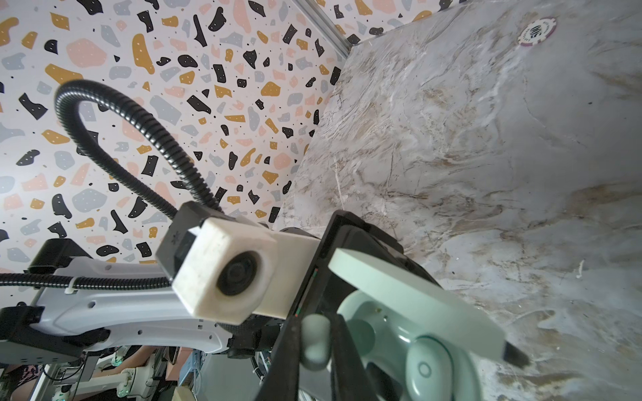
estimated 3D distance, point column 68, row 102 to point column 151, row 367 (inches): 54.2
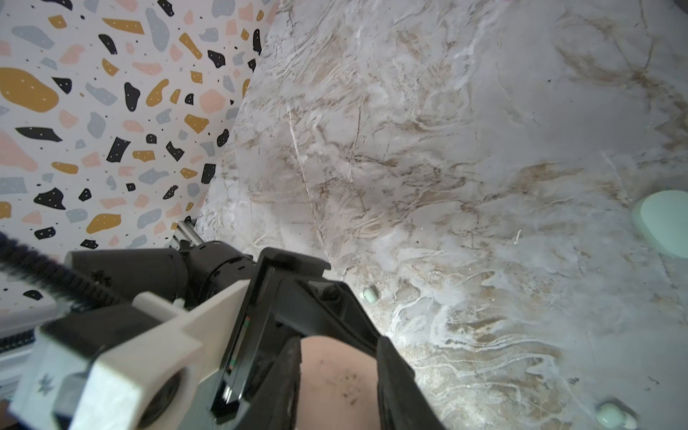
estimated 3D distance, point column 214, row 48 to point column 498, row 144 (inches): 24.8
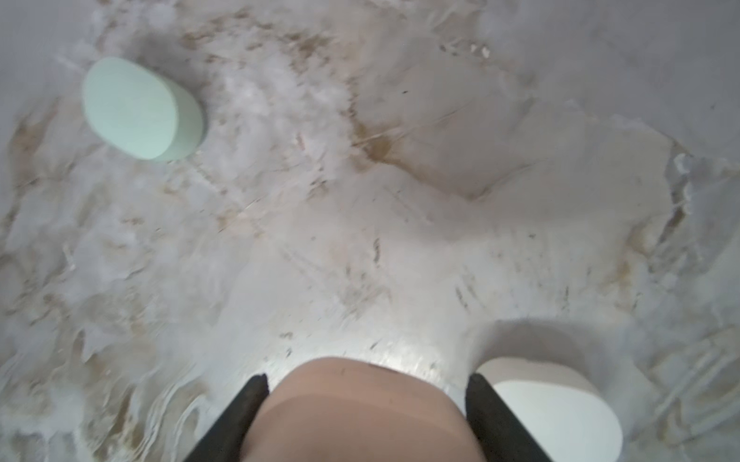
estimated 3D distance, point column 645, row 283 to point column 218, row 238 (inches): 8.5
